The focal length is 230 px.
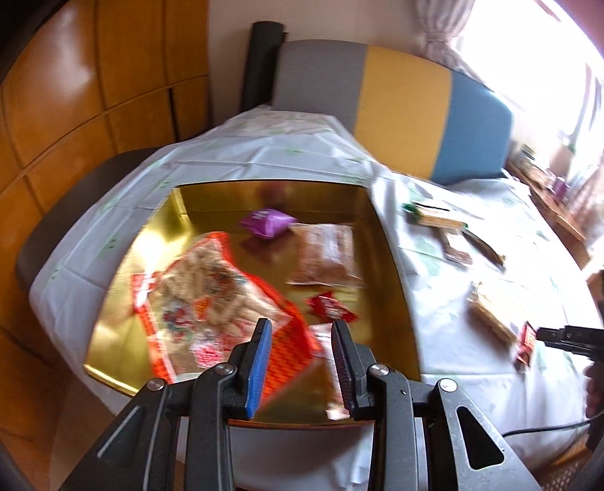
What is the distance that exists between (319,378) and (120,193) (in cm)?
50.2

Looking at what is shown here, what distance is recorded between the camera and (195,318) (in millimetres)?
204

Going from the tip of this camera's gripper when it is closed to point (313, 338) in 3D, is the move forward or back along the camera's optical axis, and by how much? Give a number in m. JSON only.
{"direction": "forward", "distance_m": 0.051}

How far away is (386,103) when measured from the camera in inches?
28.31

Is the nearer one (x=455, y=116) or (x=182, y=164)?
(x=182, y=164)

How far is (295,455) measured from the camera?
0.456 ft

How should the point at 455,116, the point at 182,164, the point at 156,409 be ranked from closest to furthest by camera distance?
the point at 156,409
the point at 182,164
the point at 455,116

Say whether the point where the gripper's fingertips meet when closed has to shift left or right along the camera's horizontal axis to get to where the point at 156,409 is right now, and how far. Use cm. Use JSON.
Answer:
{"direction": "left", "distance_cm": 4.4}

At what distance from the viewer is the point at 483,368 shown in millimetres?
181

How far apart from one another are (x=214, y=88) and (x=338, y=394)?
1534 mm

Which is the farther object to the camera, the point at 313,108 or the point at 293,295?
the point at 313,108

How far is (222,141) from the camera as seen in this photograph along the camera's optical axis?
1.678 feet

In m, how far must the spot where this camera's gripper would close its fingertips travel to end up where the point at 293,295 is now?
0.105

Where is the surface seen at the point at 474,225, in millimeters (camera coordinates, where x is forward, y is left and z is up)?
(360, -344, 76)

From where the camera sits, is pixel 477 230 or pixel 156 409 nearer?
pixel 156 409

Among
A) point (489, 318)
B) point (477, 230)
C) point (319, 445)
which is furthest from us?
point (477, 230)

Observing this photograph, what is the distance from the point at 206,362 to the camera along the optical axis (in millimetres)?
173

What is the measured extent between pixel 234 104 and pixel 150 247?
1.272 metres

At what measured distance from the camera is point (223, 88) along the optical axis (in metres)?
1.025

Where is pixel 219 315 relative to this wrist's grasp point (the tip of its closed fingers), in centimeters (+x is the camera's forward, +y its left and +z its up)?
(7.0, 7.4, -1.3)

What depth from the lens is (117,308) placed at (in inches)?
6.99

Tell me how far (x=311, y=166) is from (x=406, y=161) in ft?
2.127

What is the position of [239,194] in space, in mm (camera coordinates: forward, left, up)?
(304, 84, 95)

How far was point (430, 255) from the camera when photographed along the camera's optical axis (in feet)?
0.939

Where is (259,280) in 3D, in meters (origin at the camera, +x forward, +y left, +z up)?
(0.222, 0.040, -0.016)

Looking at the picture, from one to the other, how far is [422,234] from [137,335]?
0.395 m

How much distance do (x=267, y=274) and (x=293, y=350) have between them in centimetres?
9.8
